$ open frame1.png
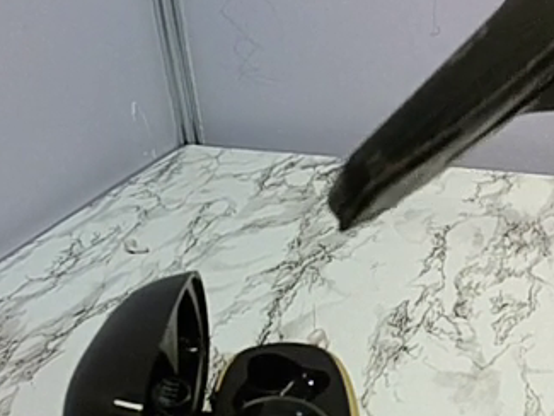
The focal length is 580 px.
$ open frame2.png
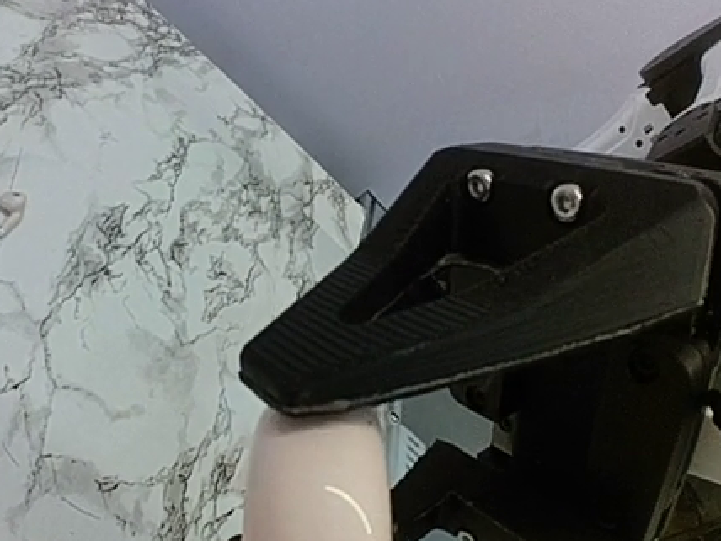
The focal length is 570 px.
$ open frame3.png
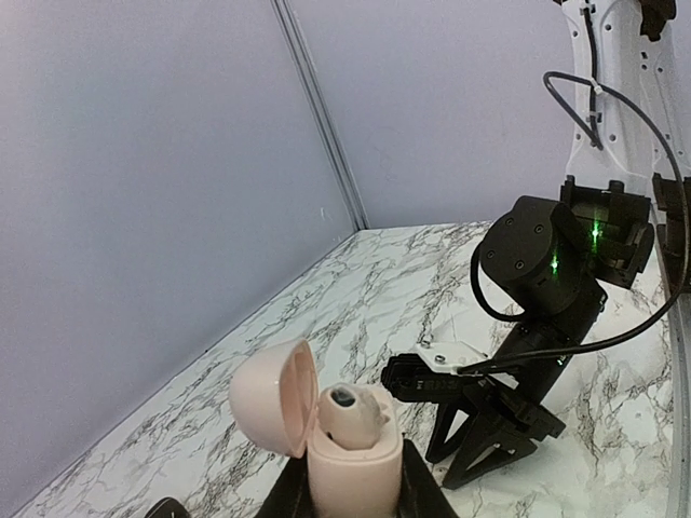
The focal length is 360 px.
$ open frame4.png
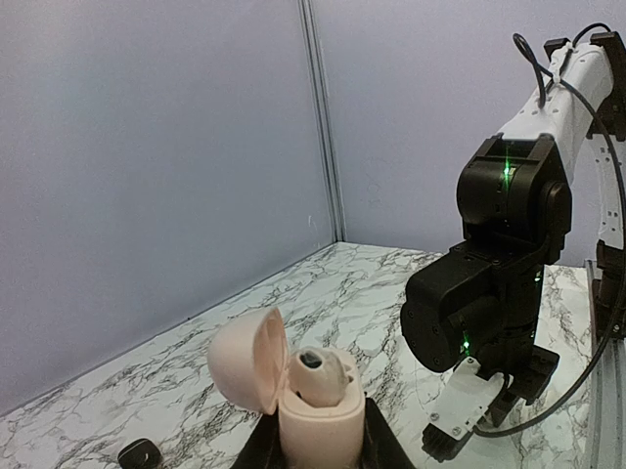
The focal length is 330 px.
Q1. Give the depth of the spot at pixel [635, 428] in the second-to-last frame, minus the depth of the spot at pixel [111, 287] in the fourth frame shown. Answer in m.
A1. -0.319 m

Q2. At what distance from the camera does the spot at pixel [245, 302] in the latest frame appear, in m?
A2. 0.697 m

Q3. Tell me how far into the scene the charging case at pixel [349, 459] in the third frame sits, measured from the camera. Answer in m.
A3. 0.065 m

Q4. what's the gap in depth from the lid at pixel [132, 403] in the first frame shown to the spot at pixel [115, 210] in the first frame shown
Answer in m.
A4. 0.702 m

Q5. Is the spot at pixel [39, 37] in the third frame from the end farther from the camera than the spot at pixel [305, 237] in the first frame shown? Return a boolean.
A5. False

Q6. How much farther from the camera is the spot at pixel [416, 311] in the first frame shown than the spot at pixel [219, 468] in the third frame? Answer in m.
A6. 0.137 m

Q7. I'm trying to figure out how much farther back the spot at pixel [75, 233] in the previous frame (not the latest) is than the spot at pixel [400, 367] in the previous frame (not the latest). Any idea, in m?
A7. 0.253 m

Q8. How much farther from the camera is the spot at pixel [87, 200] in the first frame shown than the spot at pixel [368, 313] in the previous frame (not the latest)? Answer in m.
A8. 0.267 m

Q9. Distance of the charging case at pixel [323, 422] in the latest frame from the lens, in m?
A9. 0.064 m

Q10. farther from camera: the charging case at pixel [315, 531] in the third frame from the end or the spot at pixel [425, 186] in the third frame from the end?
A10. The spot at pixel [425, 186] in the third frame from the end

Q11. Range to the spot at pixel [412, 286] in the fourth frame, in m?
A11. 0.207 m

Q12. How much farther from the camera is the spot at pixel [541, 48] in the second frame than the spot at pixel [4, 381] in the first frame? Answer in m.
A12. 0.143 m

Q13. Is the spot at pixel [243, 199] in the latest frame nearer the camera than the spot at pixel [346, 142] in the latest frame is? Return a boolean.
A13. True

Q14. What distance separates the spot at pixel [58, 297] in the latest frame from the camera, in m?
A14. 0.464 m

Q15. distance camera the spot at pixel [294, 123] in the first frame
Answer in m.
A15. 0.922 m

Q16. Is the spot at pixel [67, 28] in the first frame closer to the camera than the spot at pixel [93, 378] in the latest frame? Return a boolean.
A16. False

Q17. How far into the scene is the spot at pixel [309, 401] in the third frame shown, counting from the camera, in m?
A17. 0.082 m

